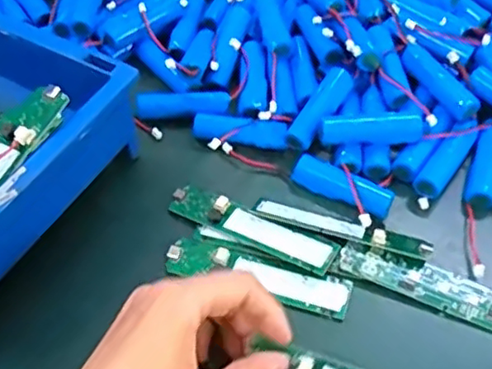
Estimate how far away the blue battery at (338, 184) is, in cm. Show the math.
Edge pixels: (294, 166), (389, 208)
Real span ≈ 6.9 cm
Apparent span = √((389 − 294)² + (208 − 166)²) = 104 px
Focal length ≈ 630 px
Depth = focal length × real span / apparent span = 630 × 6.9 / 104 = 41.8 cm
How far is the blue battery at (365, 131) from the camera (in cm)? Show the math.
Edge pixels: (318, 130), (424, 128)
Real span ≈ 7.2 cm
Apparent span = √((424 − 318)² + (130 − 128)²) = 106 px
Depth = focal length × real span / apparent span = 630 × 7.2 / 106 = 42.8 cm
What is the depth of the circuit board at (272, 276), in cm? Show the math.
Edge pixels: (167, 250), (349, 300)
Real span ≈ 11.7 cm
Apparent span = √((349 − 167)² + (300 − 250)²) = 189 px
Depth = focal length × real span / apparent span = 630 × 11.7 / 189 = 39.0 cm
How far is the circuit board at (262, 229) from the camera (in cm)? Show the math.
Edge pixels: (172, 194), (333, 261)
Real span ≈ 11.5 cm
Apparent span = √((333 − 172)² + (261 − 194)²) = 174 px
Depth = focal length × real span / apparent span = 630 × 11.5 / 174 = 41.6 cm
